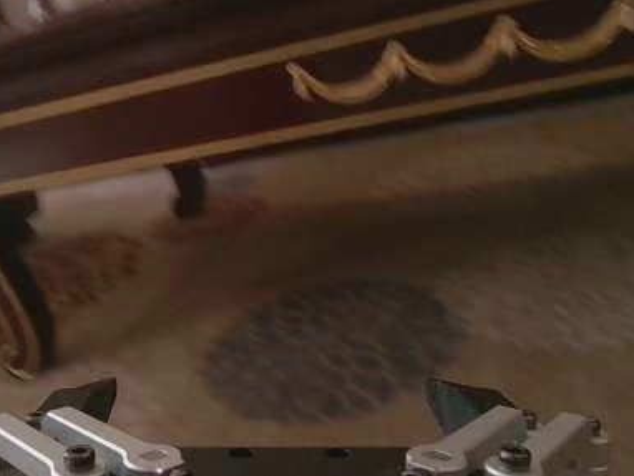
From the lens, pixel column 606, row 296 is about 912 mm away.
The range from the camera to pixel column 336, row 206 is 1510 mm.
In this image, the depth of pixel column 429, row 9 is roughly 687 mm.
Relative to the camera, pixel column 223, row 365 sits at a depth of 953 mm.
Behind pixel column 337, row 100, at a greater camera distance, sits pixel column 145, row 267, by 660 mm.
